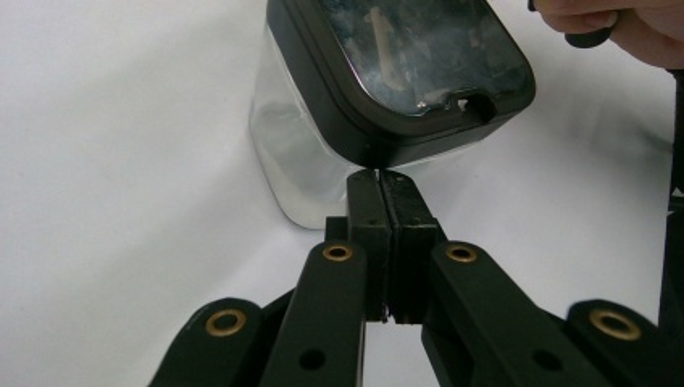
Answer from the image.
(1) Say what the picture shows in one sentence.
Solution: A black gripper with its jaws closed points at a clear container with a shiny black lid on a white surface, with part of a hand at the upper right.
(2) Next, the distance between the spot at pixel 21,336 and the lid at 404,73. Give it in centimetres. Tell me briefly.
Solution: Close to 14.1 centimeters.
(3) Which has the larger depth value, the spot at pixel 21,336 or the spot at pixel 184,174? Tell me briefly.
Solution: The spot at pixel 184,174 sits farther back.
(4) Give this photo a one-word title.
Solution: Container
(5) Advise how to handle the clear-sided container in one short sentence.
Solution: Hold it gently but firmly by its sides and keep it upright.
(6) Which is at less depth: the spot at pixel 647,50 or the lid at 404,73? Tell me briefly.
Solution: The lid at 404,73 is the nearer one.
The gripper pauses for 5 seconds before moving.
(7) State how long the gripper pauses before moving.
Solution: 5 seconds
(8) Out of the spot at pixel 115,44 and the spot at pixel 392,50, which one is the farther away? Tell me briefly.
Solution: The spot at pixel 115,44, I'd say.
